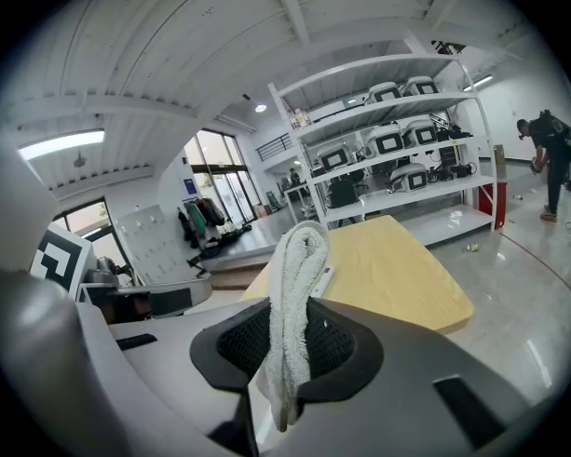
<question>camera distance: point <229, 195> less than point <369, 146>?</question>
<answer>No</answer>
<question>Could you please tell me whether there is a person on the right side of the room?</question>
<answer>Yes, there is.</answer>
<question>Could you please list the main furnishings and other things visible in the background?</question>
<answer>White shelves, a wooden tabletop, hanging clothes, windows, ceiling lights</answer>
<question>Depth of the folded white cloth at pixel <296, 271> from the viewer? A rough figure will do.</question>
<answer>About 0.1 m</answer>
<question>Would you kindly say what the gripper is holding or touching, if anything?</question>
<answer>The gripper is holding a folded white cloth.</answer>
